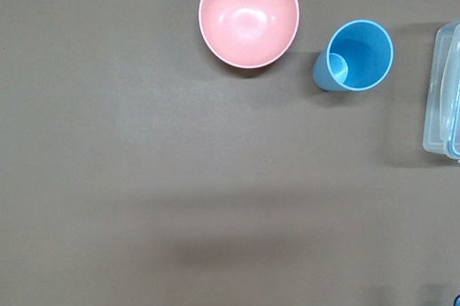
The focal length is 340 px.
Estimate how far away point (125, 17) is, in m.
0.506
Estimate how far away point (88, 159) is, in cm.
53.9
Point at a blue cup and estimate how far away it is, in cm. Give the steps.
Location: (356, 60)
Edge pixels: (353, 20), (353, 90)
Size in the image = 90 - 20 = 70 px
Physical size: about 9.4 cm
Depth = focal length * physical size / size in the image = 340 * 9.4 / 70 = 45.7 cm
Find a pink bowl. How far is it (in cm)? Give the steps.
Location: (247, 20)
Edge pixels: (199, 26), (297, 26)
Size in the image = 297 - 199 = 98 px
Physical size: about 13.3 cm
Depth = focal length * physical size / size in the image = 340 * 13.3 / 98 = 46.1 cm
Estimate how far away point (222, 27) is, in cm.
49.4
